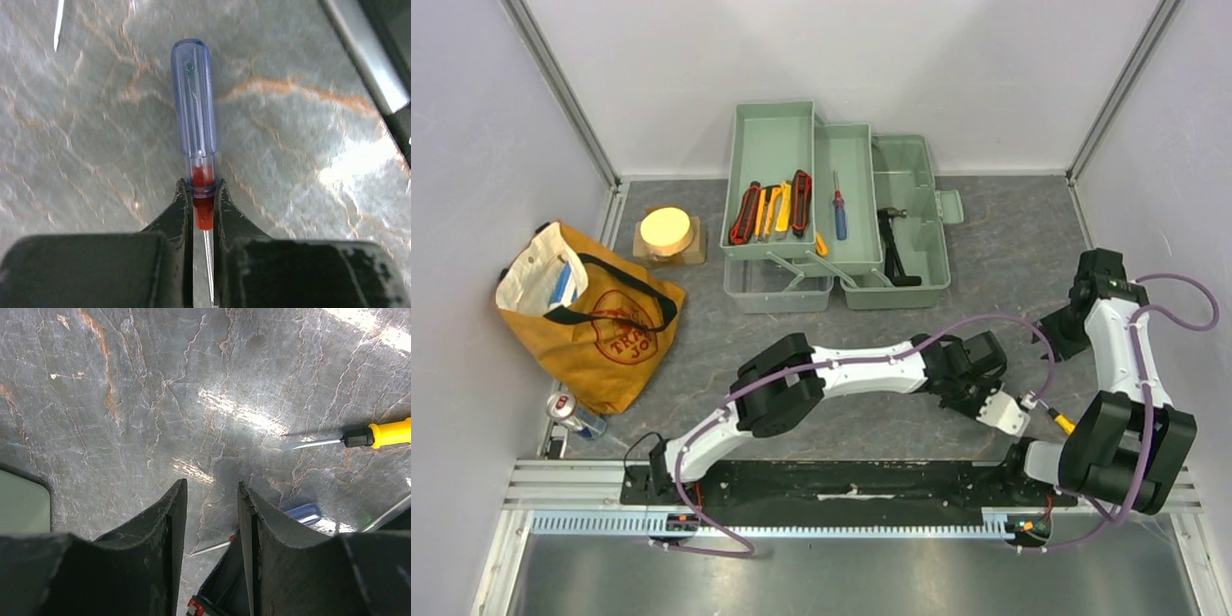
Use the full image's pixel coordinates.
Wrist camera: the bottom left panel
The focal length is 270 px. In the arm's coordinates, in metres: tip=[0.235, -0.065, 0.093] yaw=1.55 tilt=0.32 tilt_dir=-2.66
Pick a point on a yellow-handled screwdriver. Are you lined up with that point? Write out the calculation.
Yellow-handled screwdriver: pixel (400, 431)
Going straight down, the gripper lands at: (228, 417)
Error right in the picture ≈ 0.127 m
Error up in the picture ≈ 0.004 m
Picture right, in the arm's axes = (cos(yaw), sin(yaw)) = (cos(1.55), sin(1.55)) = (0.021, 1.000)
Picture up, in the arm's axes = (-sin(yaw), cos(yaw)) = (-1.000, 0.021)
Move = error right × picture right + error up × picture up = 0.127 × (0.021, 1.000) + 0.004 × (-1.000, 0.021) = (-0.001, 0.127) m
Target = tip + move = (0.235, -0.065) + (-0.001, 0.127) = (0.234, 0.062) m
Length of the move = √((-0.001)² + 0.127²) = 0.127 m
Lined up (within 0.02 m)? 0.127 ≥ 0.02, so no
